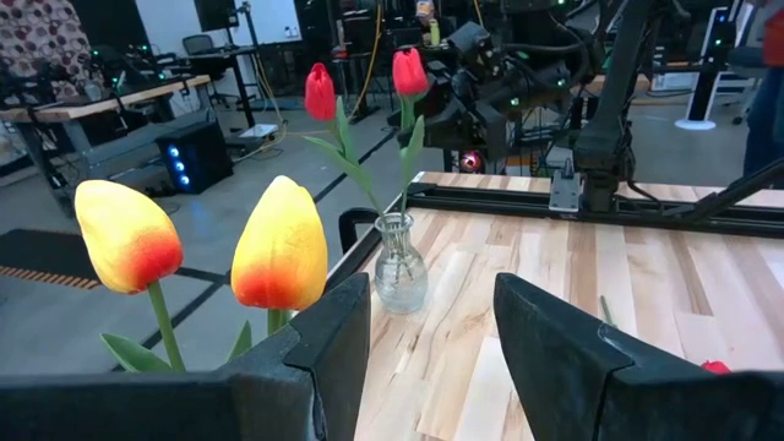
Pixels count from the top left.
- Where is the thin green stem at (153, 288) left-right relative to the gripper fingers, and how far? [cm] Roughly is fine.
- 10 cm left
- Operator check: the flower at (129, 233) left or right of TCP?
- left
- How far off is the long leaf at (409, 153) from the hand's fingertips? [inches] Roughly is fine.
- 13 in
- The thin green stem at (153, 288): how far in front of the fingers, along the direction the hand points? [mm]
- 38 mm
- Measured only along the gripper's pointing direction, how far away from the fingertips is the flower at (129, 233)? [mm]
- 37 mm
